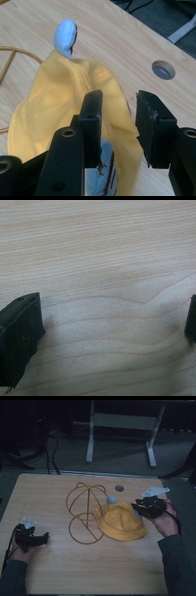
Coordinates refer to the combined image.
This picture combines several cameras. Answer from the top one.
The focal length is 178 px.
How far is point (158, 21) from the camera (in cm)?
145.4
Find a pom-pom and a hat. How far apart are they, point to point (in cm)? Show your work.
Pom-pom: at (64, 37), depth ≈ 15.0 cm
Hat: at (55, 110), depth ≈ 18.3 cm
Difference in the image plane ≈ 6.7 cm
Depth difference = 18.3 - 15.0 = 3.3 cm
Straight-line distance = √(difference in the image plane² + depth difference²) = √(6.7² + 3.3²) = 7.5 cm
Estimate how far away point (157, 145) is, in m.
0.078
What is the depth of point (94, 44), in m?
0.359
